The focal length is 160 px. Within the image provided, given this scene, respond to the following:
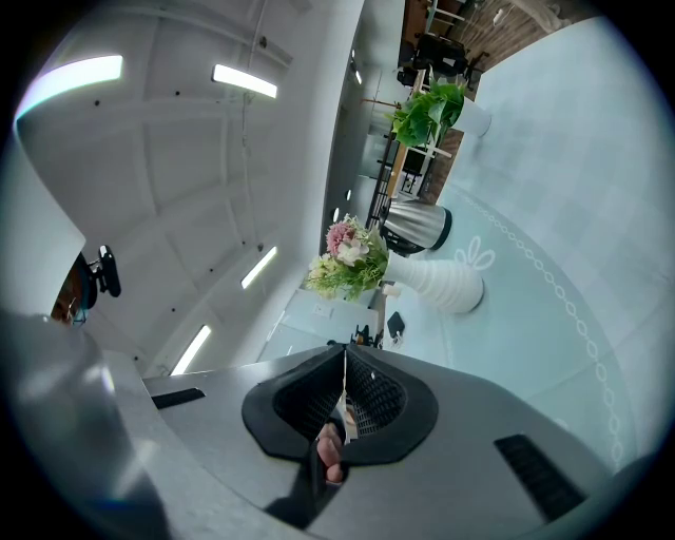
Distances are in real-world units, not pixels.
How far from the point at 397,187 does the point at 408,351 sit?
8.351 feet

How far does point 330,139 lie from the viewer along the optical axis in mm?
2852

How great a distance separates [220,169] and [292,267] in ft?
10.811

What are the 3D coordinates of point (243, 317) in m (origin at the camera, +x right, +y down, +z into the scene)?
(-2.415, 1.160, 3.374)

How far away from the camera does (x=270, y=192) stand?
360.7cm

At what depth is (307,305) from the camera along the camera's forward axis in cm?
399.8

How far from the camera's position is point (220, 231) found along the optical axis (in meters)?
2.710

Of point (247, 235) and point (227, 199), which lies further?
point (247, 235)

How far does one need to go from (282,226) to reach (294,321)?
8.787 feet

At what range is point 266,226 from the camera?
4025mm

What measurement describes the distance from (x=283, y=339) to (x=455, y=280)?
3.691 m

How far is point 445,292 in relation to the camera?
0.809 feet

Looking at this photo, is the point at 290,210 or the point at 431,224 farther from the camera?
the point at 290,210

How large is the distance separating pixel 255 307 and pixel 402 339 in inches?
158.02

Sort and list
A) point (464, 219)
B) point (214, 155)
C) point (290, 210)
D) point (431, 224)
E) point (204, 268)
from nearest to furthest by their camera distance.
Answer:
point (464, 219), point (431, 224), point (214, 155), point (204, 268), point (290, 210)

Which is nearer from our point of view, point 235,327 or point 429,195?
point 429,195

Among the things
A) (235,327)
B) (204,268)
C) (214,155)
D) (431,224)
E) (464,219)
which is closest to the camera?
(464,219)

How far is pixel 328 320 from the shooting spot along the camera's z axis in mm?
3777

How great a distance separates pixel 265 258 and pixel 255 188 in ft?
5.692

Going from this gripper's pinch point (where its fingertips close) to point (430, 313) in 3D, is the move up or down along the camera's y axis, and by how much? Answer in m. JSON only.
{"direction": "down", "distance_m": 0.074}

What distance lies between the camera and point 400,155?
2.259 metres

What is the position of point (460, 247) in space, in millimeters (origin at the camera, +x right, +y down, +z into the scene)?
(301, -58, 356)

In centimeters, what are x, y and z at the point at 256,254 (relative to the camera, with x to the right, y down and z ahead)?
(-222.0, -38.5, 376.8)

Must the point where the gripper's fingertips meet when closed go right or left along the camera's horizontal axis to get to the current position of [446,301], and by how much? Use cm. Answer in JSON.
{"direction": "right", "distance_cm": 19.1}

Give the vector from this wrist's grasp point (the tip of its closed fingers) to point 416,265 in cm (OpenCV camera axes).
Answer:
(13.4, -6.1, 15.9)

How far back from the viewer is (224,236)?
111.26 inches

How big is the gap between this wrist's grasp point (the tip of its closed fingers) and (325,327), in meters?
3.769
